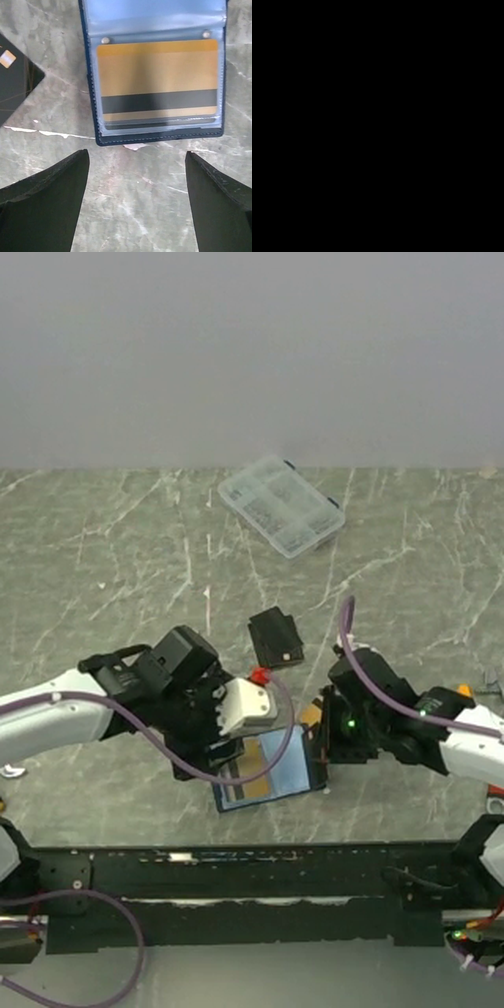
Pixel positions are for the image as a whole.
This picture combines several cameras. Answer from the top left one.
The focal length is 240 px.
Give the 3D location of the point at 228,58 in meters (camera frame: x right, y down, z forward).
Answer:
(0.079, -0.052, 0.177)

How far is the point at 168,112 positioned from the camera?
17.9cm

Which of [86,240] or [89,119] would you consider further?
[86,240]

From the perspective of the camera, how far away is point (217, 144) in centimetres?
19.6

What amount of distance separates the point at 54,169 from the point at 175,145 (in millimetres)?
115

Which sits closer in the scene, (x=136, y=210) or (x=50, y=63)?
(x=50, y=63)

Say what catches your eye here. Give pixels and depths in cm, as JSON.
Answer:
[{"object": "orange-gold card", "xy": [158, 74], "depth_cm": 17.1}]

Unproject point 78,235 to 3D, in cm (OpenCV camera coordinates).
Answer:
(-4.4, 10.1, 22.5)

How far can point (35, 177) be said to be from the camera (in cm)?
10.1

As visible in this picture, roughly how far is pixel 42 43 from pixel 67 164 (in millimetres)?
107

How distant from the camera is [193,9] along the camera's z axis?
0.16 meters

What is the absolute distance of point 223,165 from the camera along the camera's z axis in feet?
0.66

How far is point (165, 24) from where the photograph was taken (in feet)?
0.53

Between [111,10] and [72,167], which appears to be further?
[111,10]

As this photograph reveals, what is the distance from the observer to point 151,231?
0.727ft

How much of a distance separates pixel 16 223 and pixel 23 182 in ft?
0.09

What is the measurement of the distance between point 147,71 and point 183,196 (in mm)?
116

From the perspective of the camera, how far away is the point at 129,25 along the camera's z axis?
0.536 ft
